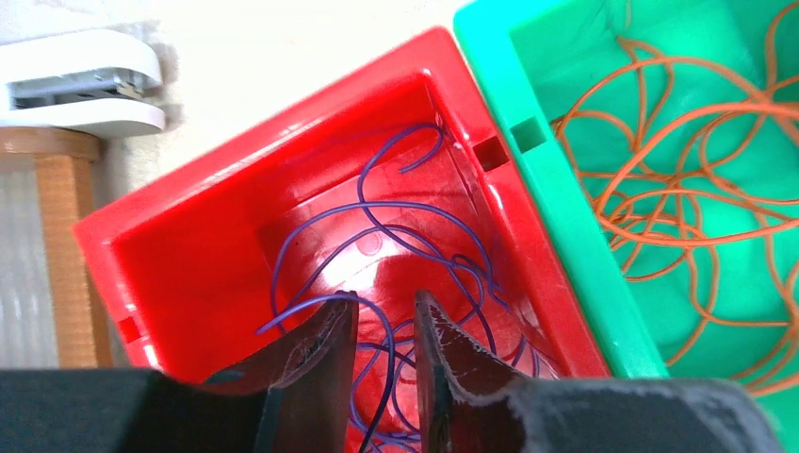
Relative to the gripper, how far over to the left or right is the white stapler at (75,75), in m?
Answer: That's 0.13 metres to the left.
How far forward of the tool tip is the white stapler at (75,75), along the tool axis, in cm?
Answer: Around 8 centimetres to go.
